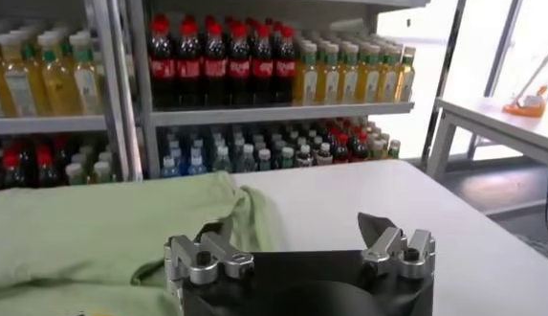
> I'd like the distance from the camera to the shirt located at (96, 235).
It's roughly 32.5 centimetres from the lens.
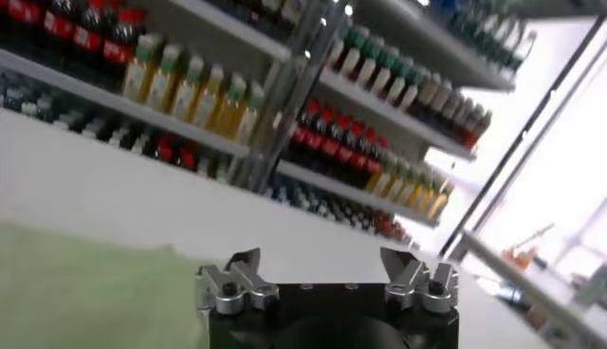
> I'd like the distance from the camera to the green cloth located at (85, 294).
It's roughly 25.7 centimetres from the lens.
